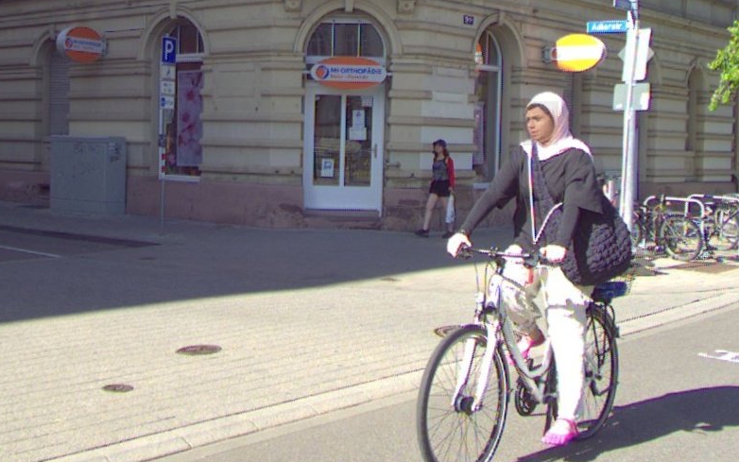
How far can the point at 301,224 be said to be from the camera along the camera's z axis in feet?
53.1

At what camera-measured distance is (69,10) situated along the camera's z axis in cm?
1854

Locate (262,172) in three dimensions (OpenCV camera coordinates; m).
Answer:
(-1.88, -0.97, 16.31)

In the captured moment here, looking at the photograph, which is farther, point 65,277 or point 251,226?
point 251,226

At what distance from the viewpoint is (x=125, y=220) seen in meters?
16.5

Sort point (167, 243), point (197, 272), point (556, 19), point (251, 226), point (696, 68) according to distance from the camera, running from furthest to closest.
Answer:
point (696, 68), point (556, 19), point (251, 226), point (167, 243), point (197, 272)

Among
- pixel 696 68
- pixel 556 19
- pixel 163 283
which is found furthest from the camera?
pixel 696 68

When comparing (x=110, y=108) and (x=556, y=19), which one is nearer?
(x=110, y=108)

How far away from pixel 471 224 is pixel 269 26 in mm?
11702

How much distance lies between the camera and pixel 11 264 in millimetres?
11174

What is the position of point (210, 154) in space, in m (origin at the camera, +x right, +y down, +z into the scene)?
(-2.91, -1.33, 16.90)

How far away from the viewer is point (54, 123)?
64.0 ft

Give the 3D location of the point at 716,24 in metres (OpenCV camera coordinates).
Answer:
(8.43, -5.02, 25.02)

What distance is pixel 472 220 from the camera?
16.3ft

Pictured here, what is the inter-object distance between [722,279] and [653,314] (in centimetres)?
322

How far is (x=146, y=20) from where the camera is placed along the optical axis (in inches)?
688

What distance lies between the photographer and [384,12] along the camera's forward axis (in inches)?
640

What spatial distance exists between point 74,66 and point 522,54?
8955 millimetres

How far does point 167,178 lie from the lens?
58.0 ft

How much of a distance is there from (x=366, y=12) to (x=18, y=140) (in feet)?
27.7

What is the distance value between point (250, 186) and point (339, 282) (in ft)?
19.3

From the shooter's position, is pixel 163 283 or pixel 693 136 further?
pixel 693 136

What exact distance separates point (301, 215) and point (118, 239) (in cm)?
321
